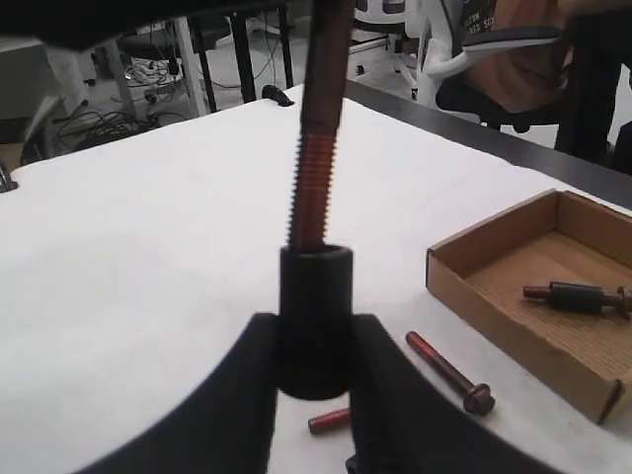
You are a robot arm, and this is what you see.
Find out if the surface at [68, 368] is farther than 80 cm from the camera
Reply YES or NO.

NO

Please report how much more distance separates the camera from the surface at [109, 54] than from the surface at [389, 166].

230.1 cm

Is the upright black sleeve seen at [314, 316] nearer to the camera than the surface at [109, 190], or the other way round?

the upright black sleeve seen at [314, 316]

The surface at [389, 166] and the upright black sleeve seen at [314, 316]: distance?

49.4 cm

depth from camera for the surface at [154, 75]

316.5 cm

